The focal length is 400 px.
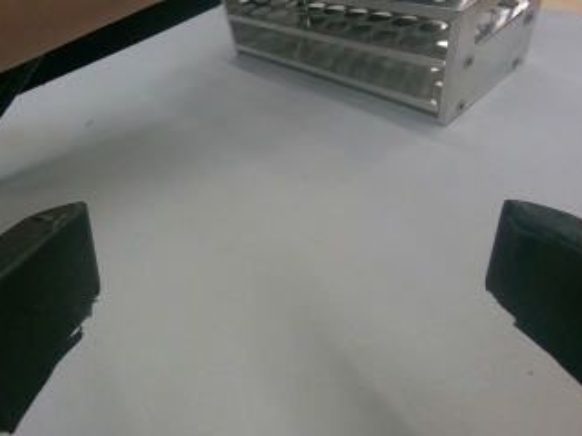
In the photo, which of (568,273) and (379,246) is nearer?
(568,273)

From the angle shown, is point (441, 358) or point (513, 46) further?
point (513, 46)

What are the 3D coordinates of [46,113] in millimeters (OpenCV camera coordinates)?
(-252, -108, 388)

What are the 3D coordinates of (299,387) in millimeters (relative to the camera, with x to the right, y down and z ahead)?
(3, 70, 163)

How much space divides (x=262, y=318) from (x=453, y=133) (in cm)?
17.4

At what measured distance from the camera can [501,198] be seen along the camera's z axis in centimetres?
21.8

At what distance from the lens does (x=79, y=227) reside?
78 mm

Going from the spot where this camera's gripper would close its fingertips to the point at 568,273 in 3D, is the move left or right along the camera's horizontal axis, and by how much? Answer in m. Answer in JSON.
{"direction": "right", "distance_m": 0.047}

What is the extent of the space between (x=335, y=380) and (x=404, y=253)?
0.074m

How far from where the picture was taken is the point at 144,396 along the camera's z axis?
170mm

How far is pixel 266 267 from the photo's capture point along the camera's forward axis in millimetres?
209

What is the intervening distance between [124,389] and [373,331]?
0.376 feet

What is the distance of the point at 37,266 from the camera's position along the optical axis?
0.065 metres

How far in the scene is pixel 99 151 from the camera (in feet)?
1.047

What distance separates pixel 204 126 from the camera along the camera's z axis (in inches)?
12.61

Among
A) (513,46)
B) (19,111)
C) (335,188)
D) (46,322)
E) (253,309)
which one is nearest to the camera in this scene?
(46,322)

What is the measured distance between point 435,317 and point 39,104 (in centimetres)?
44.0

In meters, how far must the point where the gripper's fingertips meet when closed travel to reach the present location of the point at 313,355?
0.080

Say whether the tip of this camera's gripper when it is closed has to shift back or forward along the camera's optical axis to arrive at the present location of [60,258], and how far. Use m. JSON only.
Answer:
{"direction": "back", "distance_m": 0.041}

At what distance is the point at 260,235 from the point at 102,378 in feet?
0.353

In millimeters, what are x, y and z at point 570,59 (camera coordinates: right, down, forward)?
(202, -116, 300)

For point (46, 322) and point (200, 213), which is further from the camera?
point (200, 213)

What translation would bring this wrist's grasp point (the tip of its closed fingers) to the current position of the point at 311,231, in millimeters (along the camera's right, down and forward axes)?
(10, 1, 109)

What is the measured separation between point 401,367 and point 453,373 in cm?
2.0

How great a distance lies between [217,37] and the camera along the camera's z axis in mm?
449

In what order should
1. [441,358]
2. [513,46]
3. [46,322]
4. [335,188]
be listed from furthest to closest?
1. [513,46]
2. [335,188]
3. [441,358]
4. [46,322]

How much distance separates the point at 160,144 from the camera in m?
0.311
